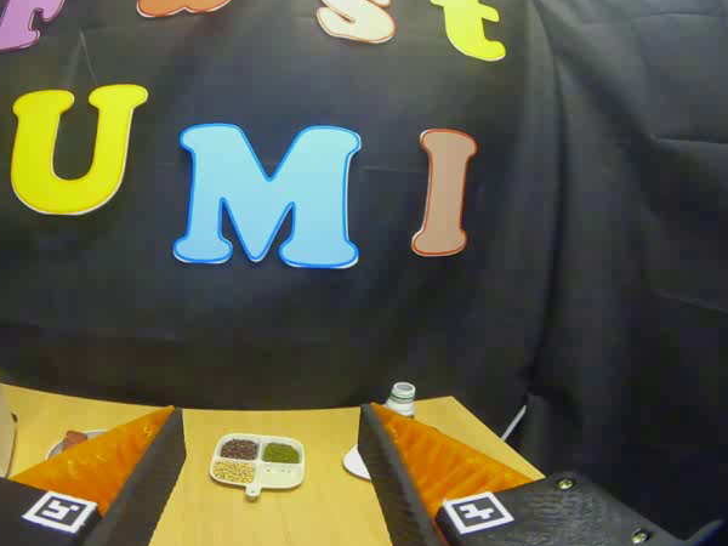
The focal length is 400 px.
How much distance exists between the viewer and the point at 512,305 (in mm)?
946

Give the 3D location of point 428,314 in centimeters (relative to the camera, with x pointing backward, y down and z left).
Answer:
(-89.5, 10.8, -15.0)

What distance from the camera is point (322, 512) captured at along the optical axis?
1.636 feet

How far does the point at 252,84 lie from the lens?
2.175 ft

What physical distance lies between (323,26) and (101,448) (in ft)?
2.888

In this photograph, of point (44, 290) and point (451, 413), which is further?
point (451, 413)

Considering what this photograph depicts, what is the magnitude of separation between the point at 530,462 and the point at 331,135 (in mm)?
1066

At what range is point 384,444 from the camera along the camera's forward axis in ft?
0.393

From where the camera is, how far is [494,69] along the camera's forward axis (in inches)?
32.57

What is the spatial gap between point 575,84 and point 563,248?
0.498 m

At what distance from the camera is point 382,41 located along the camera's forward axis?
0.727 m

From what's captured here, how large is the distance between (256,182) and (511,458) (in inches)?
31.35

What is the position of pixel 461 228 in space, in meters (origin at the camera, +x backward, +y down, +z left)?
(-0.875, -0.110, -0.223)

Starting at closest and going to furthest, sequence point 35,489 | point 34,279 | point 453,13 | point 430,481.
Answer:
point 35,489
point 430,481
point 34,279
point 453,13

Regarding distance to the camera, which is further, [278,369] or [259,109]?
[278,369]

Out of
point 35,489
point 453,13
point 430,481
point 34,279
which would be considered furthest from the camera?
point 453,13

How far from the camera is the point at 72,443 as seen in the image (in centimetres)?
45.7

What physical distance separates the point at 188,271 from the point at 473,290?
0.633 metres

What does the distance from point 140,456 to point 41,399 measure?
838mm

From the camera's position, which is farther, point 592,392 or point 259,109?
point 592,392

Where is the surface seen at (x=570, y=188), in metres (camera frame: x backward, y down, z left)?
(-0.899, -0.231, -0.539)

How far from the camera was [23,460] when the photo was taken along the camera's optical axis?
0.405 metres

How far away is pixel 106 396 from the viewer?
69.8 cm
